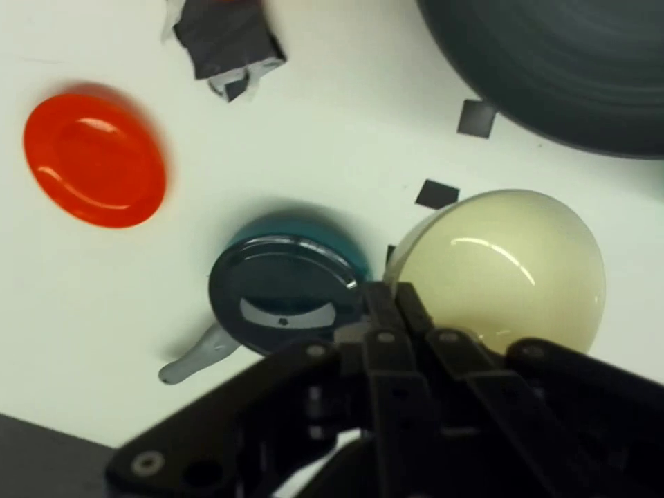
the spot at (308, 243) range from camera: 31.5 cm
greater camera distance (the small pale yellow bowl located at (514, 260), the teal skillet located at (290, 290)): the teal skillet
camera depth of the spot at (268, 199): 33.5 cm
